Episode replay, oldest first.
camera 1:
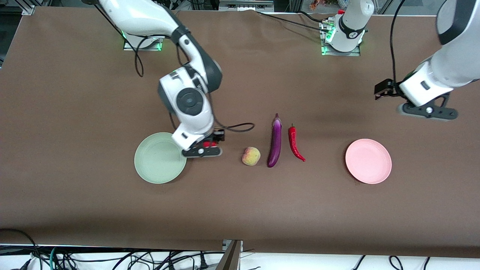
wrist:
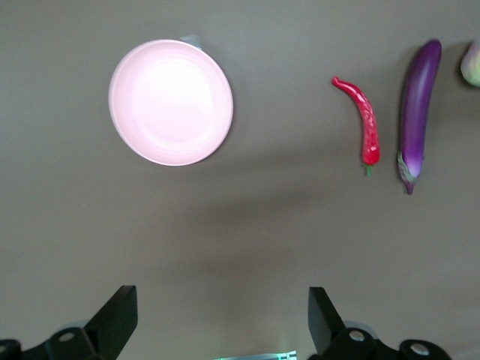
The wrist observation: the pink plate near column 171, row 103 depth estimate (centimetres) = 48.2
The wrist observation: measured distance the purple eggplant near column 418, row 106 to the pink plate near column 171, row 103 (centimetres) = 39.8
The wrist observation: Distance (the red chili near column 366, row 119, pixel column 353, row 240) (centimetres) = 22.9
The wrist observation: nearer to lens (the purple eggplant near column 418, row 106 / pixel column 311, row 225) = purple eggplant near column 418, row 106
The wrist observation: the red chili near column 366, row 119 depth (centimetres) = 48.0
